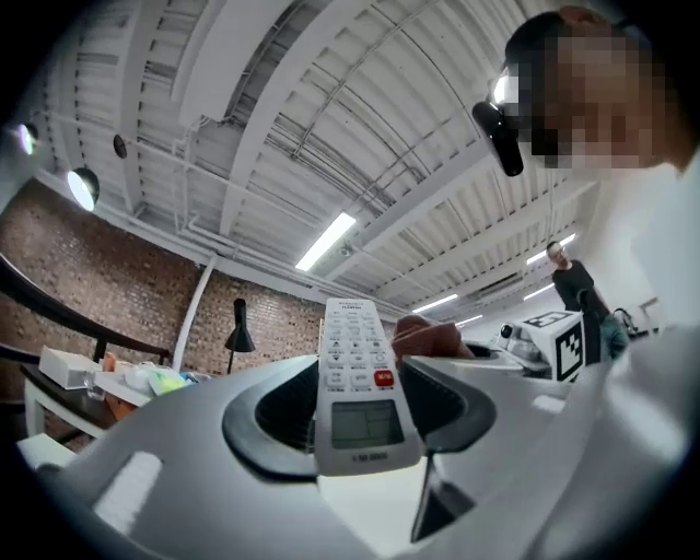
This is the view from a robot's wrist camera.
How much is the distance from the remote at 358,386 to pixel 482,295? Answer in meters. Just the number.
5.6
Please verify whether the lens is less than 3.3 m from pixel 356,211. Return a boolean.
true
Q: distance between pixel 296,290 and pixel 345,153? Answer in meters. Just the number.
2.4
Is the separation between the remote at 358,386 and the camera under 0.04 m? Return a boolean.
false
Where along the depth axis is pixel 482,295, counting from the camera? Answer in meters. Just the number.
4.2
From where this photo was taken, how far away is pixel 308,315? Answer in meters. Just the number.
3.0
